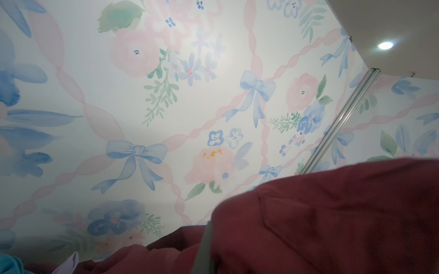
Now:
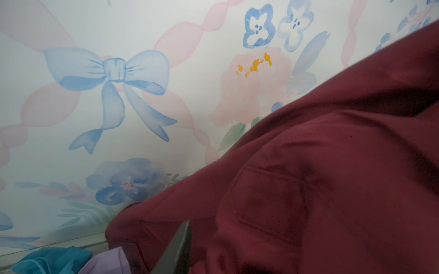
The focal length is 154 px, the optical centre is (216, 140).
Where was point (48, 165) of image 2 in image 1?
[71, 199]
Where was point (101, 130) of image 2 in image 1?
[116, 180]
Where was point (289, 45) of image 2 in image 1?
[231, 146]
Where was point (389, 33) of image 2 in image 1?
[285, 144]
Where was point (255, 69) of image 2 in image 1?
[213, 155]
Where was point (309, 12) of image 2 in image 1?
[241, 134]
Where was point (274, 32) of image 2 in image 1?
[223, 140]
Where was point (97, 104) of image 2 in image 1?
[121, 165]
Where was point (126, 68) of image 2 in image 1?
[144, 150]
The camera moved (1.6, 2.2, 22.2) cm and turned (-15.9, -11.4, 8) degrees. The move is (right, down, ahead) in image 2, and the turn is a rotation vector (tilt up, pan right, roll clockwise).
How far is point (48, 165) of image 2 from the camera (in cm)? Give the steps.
Match in image 1: (71, 199)
Lens distortion: small
Without the rotation = (71, 199) rotated by (15.9, 11.4, -8) degrees = (132, 163)
Shift in x = 132 - 48 = 84 px
Pixels from centre = 132 - 216 = -84 px
Depth = (focal length × move right - pixels from centre × move ahead) / shift = (154 × 1.6 - (-84) × 22.2) / 84 = (246.4 - (-1864.8)) / 84 = 2111.2 / 84 = 25.1 cm
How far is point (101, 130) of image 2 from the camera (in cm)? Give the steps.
Match in image 1: (116, 180)
Lens distortion: small
Without the rotation = (116, 180) rotated by (15.9, 11.4, -8) degrees = (161, 144)
Shift in x = 161 - 101 = 60 px
Pixels from centre = 161 - 216 = -55 px
Depth = (focal length × move right - pixels from centre × move ahead) / shift = (154 × 1.6 - (-55) × 22.2) / 60 = (246.4 - (-1221)) / 60 = 1467.4 / 60 = 24.5 cm
